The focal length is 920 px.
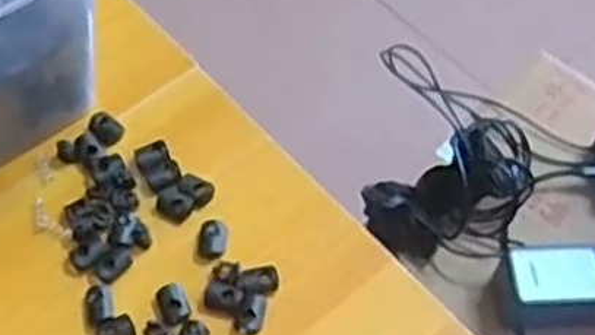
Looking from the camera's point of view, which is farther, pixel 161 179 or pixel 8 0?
pixel 161 179

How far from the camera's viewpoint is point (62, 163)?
0.539 metres

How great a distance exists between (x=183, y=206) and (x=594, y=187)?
46.8cm

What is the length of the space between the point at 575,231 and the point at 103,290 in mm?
486

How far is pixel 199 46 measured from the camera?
1.351 metres

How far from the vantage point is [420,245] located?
79.1 cm

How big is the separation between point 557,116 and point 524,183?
14.5 cm

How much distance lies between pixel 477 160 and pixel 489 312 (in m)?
0.129

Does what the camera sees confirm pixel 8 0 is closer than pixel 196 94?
Yes

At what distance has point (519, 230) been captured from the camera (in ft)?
2.735

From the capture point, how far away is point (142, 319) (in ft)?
1.603

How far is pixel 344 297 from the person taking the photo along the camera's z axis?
50.4 cm

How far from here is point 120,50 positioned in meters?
0.587

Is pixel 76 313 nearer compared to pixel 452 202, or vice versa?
pixel 76 313

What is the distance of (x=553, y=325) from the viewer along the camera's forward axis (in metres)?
0.781

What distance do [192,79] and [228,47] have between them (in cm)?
77.4

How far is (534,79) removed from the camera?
3.213ft

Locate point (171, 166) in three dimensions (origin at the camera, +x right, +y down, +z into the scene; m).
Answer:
(-0.074, -0.001, 0.537)

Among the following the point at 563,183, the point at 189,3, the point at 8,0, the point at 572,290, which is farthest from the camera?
the point at 189,3

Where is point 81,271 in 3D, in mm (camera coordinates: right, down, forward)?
(-119, 57, 505)

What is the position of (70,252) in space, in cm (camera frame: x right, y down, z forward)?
(-12.6, 4.7, 50.9)

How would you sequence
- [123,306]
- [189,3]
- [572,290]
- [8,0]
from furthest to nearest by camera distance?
[189,3], [572,290], [123,306], [8,0]

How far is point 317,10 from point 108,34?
72.1cm
